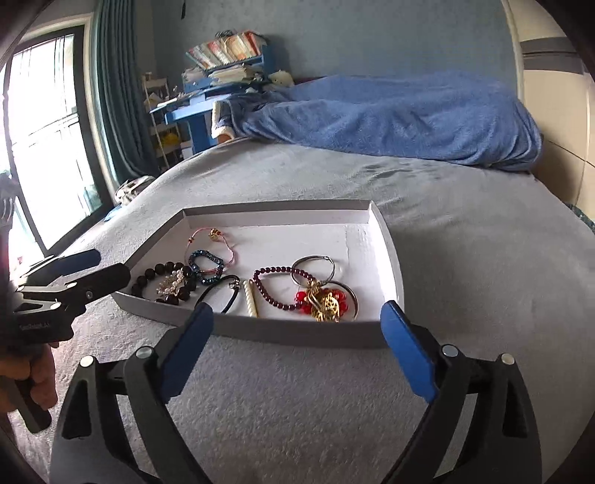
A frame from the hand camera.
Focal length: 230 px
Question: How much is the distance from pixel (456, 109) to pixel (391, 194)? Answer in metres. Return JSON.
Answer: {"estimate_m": 0.603}

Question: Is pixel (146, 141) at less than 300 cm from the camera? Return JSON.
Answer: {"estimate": true}

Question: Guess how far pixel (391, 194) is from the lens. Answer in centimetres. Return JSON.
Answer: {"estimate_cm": 38.3}

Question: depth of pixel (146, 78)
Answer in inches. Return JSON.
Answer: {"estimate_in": 52.5}

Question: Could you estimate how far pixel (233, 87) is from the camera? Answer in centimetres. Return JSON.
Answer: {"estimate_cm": 106.3}

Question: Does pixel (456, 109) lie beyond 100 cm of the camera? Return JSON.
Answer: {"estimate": false}

